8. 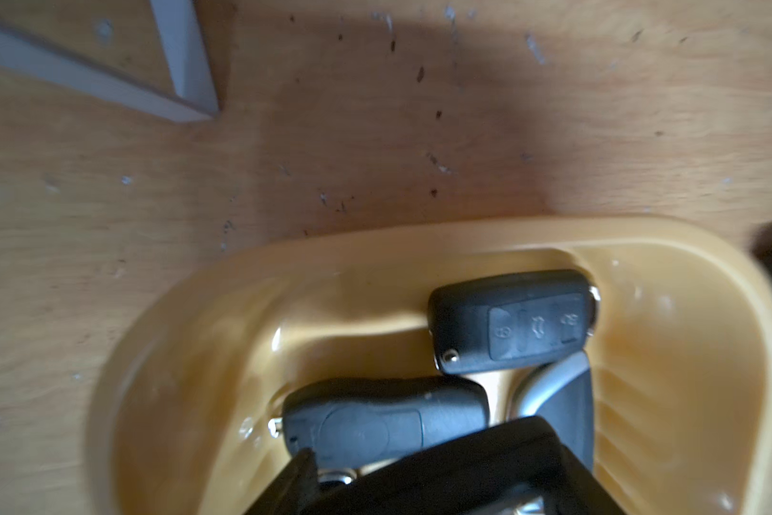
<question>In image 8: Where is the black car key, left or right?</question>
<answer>Right.</answer>
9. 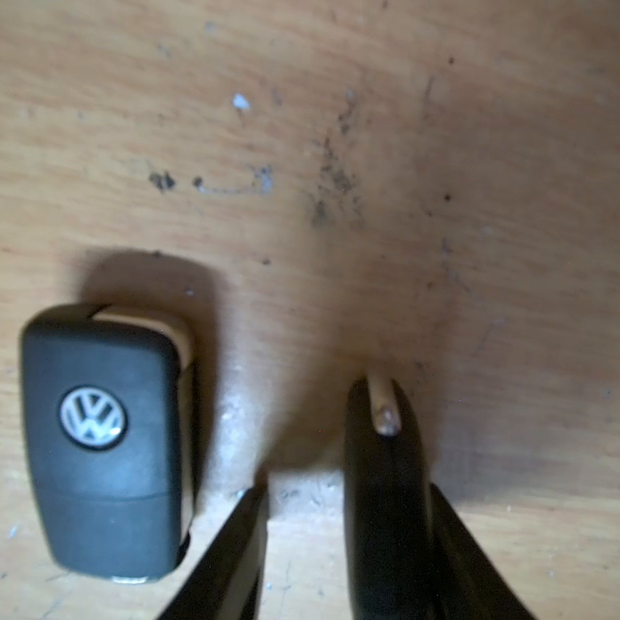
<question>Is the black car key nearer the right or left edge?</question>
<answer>Left.</answer>
